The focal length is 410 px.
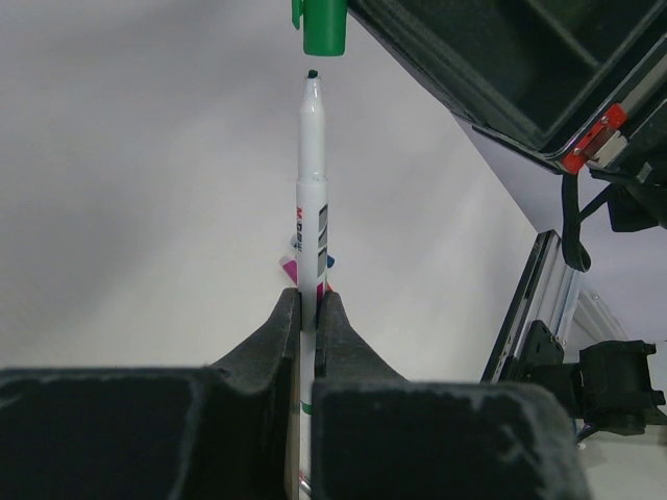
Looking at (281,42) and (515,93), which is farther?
(281,42)

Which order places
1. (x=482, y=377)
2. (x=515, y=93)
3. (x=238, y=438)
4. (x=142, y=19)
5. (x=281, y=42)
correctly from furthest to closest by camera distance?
(x=482, y=377) > (x=281, y=42) > (x=142, y=19) > (x=515, y=93) > (x=238, y=438)

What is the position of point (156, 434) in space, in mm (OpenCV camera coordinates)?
(-14, 14, 31)

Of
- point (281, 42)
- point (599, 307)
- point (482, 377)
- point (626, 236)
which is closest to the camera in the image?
point (281, 42)

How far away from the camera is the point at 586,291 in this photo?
2.262 ft

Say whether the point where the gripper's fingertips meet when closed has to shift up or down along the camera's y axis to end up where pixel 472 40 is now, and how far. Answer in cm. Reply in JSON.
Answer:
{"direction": "up", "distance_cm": 7.3}

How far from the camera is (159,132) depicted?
1.093 feet

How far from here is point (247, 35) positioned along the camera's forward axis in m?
0.419

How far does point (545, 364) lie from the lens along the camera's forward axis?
21.02 inches

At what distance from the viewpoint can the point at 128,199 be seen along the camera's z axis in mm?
304

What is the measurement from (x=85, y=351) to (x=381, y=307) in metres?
0.261

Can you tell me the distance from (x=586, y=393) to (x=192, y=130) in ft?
1.548

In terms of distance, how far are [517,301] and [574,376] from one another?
13.3 cm

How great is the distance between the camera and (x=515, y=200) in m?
0.680

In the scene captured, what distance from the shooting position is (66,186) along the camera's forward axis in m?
0.282

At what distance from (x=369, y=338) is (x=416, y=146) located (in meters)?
0.269

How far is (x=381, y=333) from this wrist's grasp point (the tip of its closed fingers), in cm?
26.9

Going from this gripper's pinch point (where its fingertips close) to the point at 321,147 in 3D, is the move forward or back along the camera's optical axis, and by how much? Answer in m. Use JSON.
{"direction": "back", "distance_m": 0.031}

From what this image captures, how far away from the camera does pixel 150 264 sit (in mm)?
300

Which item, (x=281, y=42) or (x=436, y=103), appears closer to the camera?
(x=281, y=42)

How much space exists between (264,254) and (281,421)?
0.301 metres

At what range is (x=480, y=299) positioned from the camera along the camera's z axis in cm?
51.6

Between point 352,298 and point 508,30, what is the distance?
0.313m

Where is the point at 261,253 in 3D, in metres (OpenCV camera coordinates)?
(-0.062, 0.001, 0.355)

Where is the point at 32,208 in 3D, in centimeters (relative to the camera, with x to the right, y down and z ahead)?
(-19.8, -2.9, 26.7)

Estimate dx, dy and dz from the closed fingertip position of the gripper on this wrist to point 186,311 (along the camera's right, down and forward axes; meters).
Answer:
(-0.110, 0.025, 0.155)

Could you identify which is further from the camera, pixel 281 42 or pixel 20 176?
pixel 281 42
